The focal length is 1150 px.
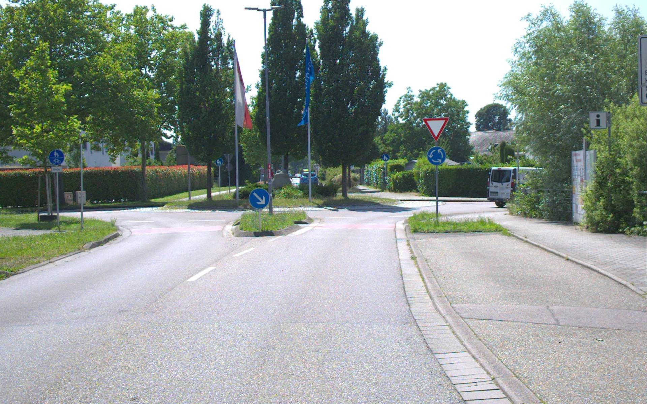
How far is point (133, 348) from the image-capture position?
34.0ft

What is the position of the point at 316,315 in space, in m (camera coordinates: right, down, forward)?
(-0.05, 1.32, 13.02)

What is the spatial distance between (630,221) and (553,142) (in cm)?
783

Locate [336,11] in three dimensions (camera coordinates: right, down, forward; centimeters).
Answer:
(77, -919, 5731)

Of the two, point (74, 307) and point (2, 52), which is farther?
point (2, 52)

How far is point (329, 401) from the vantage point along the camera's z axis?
7.98m

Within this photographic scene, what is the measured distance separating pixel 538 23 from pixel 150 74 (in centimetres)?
4258

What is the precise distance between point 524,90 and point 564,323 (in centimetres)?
2602

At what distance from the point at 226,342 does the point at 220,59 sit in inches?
1900

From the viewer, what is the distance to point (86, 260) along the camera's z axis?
24866mm

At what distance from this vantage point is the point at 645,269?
1769cm

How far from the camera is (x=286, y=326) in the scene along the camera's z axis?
1200 cm

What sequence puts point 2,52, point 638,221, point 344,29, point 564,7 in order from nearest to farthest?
1. point 638,221
2. point 564,7
3. point 344,29
4. point 2,52

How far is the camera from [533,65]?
1563 inches

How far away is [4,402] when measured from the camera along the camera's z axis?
318 inches

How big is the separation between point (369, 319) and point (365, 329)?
30.7 inches

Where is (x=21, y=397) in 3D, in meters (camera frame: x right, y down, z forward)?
(-2.12, 1.40, 8.16)

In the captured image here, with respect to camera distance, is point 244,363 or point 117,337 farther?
point 117,337

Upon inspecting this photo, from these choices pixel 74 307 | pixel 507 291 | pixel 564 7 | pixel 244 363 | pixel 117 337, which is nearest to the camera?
pixel 244 363

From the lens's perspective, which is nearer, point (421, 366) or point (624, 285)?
point (421, 366)

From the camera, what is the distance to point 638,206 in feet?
90.0

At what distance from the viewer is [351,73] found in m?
56.7

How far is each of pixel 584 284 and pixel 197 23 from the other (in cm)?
5879
